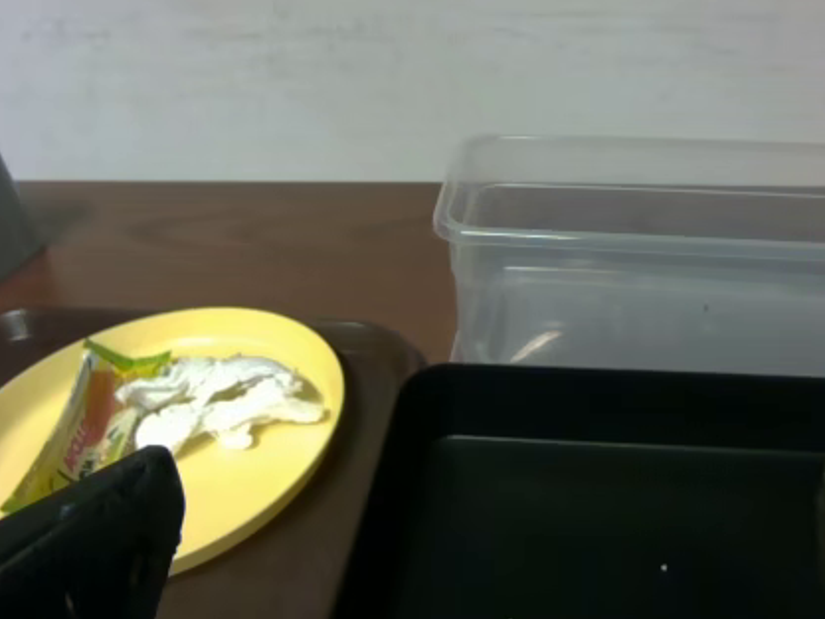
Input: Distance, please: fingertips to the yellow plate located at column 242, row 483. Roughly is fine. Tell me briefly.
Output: Around 24 cm to the yellow plate.
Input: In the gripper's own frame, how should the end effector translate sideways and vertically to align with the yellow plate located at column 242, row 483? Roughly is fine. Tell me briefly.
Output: Go 12 cm to the left and 14 cm down.
